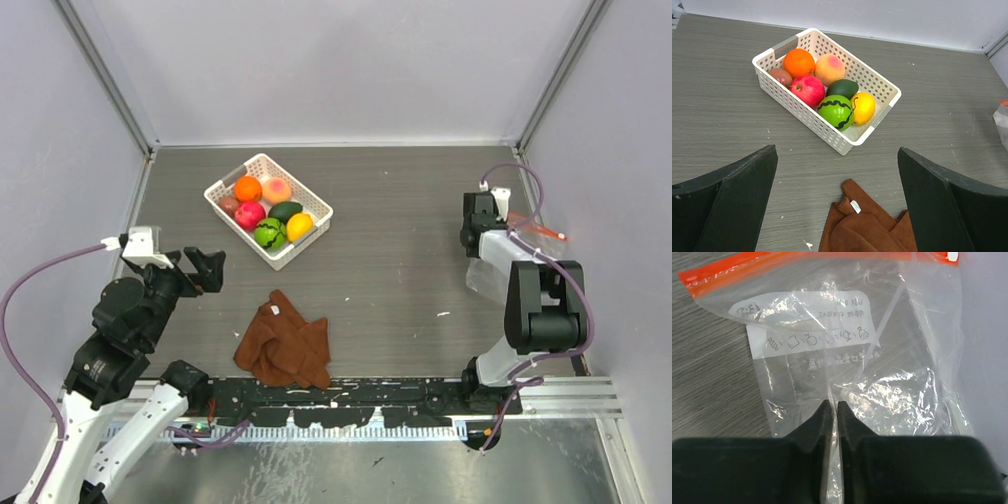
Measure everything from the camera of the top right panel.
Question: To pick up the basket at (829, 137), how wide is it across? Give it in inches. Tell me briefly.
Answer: The true width of the basket at (829, 137) is 11.7in.

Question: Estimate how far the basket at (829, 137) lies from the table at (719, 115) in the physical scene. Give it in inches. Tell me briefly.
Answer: The straight-line distance between the table at (719, 115) and the basket at (829, 137) is 9.7in.

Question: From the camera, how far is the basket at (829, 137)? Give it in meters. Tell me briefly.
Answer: The distance between the lens and the basket at (829, 137) is 0.438m.

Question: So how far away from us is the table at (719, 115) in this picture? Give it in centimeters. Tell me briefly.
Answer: The range from the camera to the table at (719, 115) is 44.4cm.

